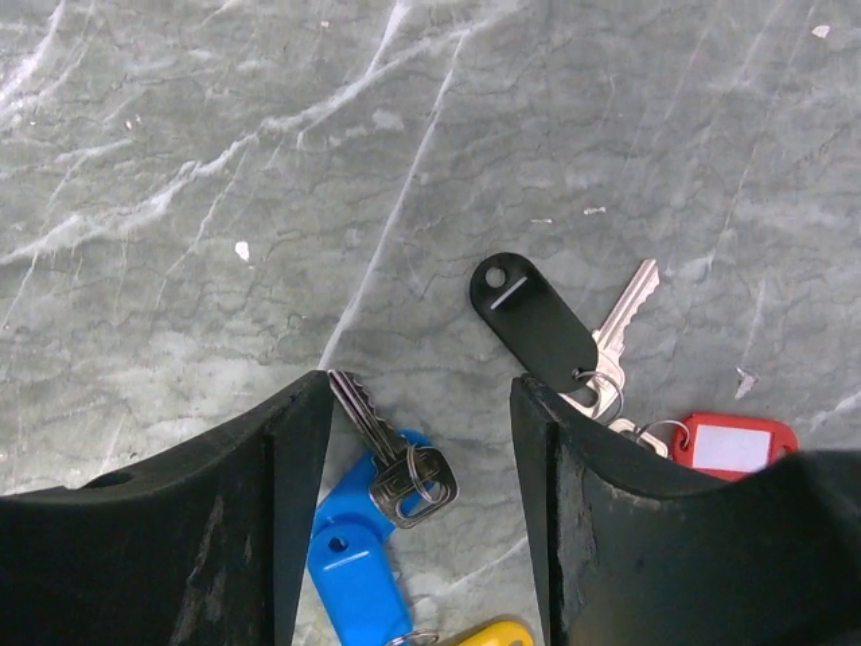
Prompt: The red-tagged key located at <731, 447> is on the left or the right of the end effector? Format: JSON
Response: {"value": "right"}

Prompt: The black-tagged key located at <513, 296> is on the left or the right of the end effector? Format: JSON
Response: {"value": "right"}

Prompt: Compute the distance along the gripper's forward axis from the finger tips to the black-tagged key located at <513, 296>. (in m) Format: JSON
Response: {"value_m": 0.023}

